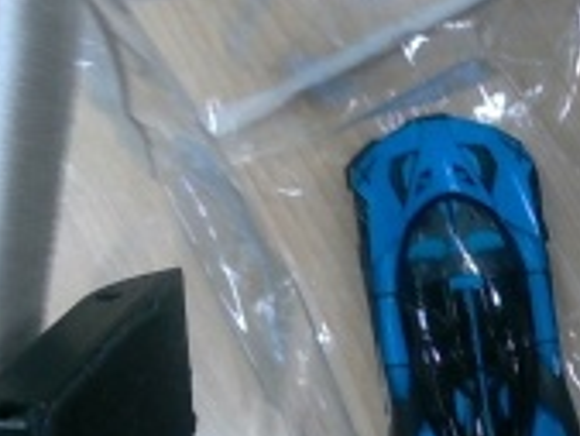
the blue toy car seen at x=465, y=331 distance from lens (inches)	9.8
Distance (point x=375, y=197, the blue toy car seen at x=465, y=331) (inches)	2.2
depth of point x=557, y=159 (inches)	11.1
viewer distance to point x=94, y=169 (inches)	11.5
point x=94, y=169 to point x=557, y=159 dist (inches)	6.9
